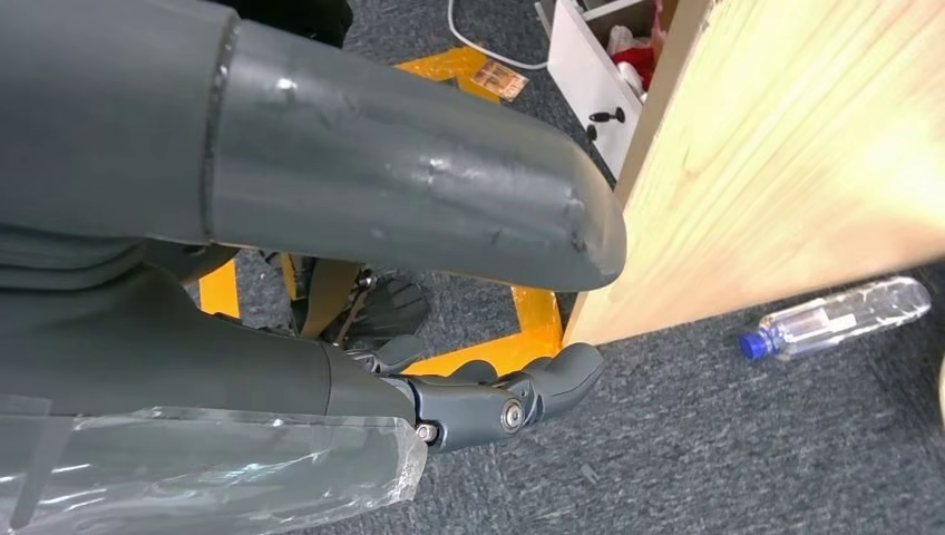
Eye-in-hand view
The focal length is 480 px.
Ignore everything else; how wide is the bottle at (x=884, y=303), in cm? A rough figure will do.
5
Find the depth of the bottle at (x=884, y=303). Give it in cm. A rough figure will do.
56
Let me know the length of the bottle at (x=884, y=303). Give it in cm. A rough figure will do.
22
